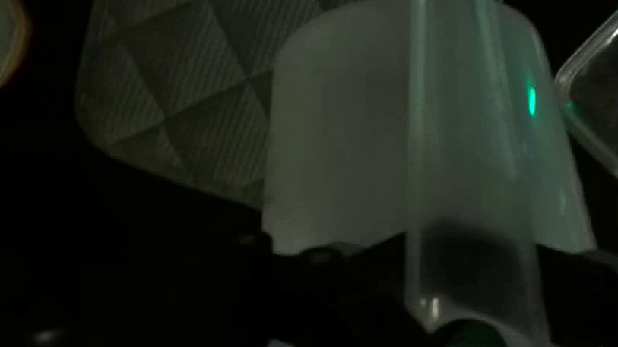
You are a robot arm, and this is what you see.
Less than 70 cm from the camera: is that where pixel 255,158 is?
Yes

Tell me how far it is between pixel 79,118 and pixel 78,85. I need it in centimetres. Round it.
2

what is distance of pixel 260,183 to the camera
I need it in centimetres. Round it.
32

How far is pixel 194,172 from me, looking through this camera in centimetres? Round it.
33

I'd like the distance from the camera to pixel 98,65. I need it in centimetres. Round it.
32

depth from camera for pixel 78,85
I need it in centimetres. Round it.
32

